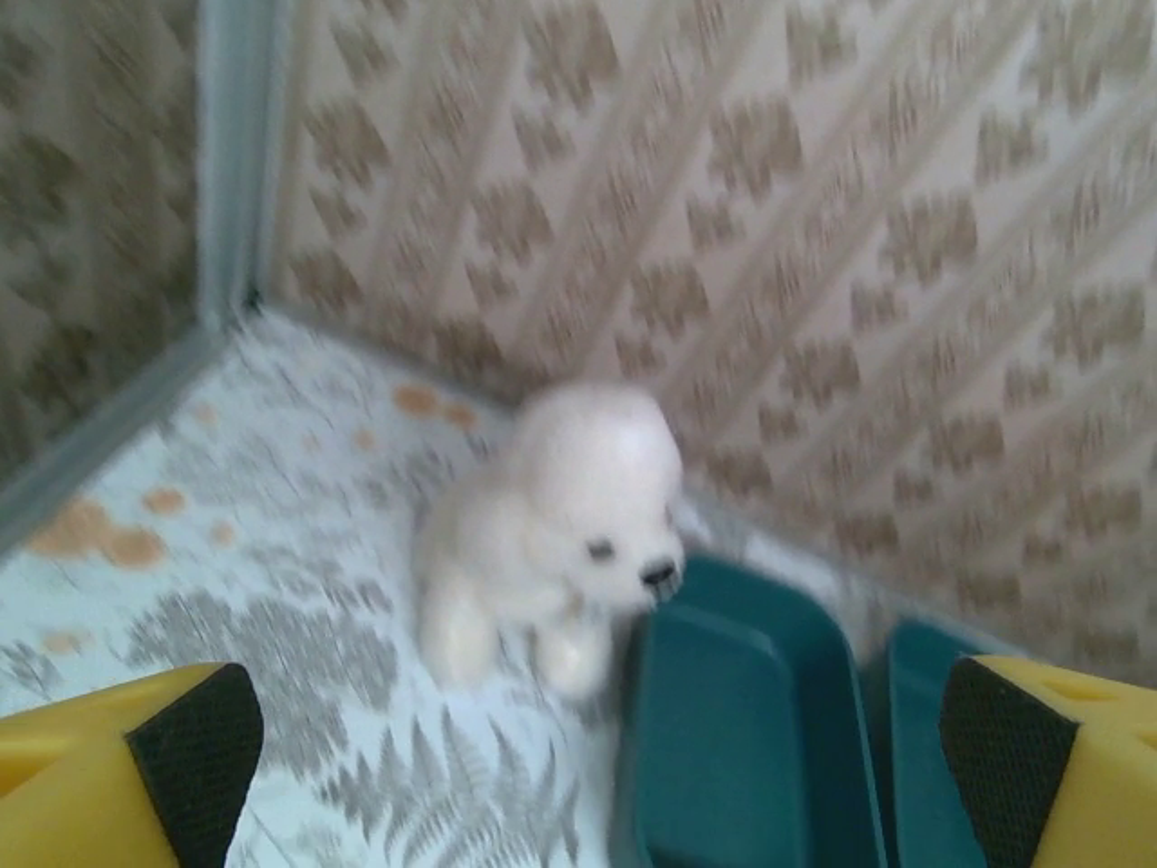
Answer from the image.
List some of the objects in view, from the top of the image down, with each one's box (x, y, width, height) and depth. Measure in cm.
1. white plush dog: [416, 383, 267, 317], 36.1 cm
2. green plastic tray: [611, 557, 275, 311], 50.4 cm
3. green plastic tray: [888, 620, 99, 248], 51.7 cm

